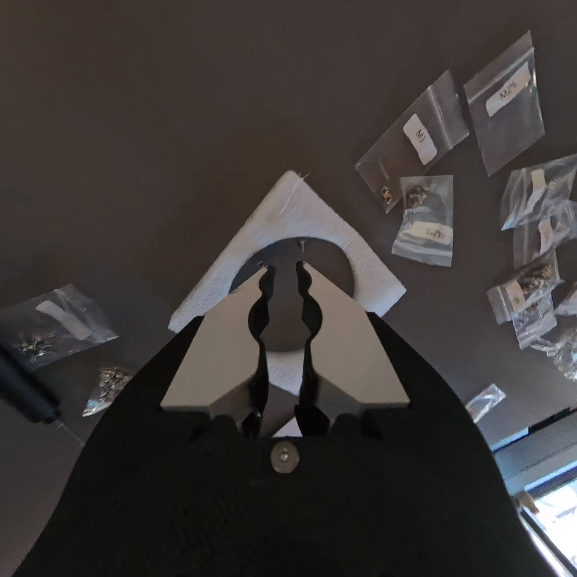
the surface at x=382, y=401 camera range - 0.065 metres.
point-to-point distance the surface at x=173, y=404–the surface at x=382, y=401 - 0.055 metres.
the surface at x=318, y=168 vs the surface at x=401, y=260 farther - The surface at x=401, y=260.
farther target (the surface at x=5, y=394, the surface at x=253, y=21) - The surface at x=5, y=394.
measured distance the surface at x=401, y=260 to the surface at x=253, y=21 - 0.157 metres.
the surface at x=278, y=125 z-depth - 0.129 metres.
